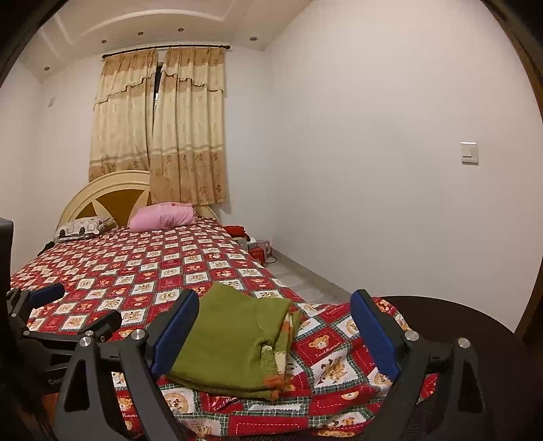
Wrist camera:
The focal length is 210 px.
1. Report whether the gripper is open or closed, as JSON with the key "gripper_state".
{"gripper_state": "open"}
2. How far apart are point (311, 128) and point (315, 167) in real space, point to point? Tell me briefly.
The Euclidean distance from point (311, 128) to point (315, 167) measures 0.32 m.
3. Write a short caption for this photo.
A robot gripper reaches toward a folded green cloth on a bed with a red and white patterned cover.
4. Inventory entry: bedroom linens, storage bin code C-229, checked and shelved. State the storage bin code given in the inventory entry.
The storage bin code is C-229.
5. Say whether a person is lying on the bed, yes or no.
No, nobody is there.
6. Along the optical axis, what's the offset from the point @ (233, 339) to point (313, 150)? Answer in a sentence.
Relative to the point @ (233, 339), point (313, 150) is further back by 1.22 m.
7. Point (311, 128) is how far from the camera? Answer in a sentence.
In this image, the depth of point (311, 128) is roughly 1.46 m.
8. dist point (126, 247) to the point @ (233, 339)? Answer in a sentence.
The direct distance between point (126, 247) and the point @ (233, 339) works out to 1.04 m.
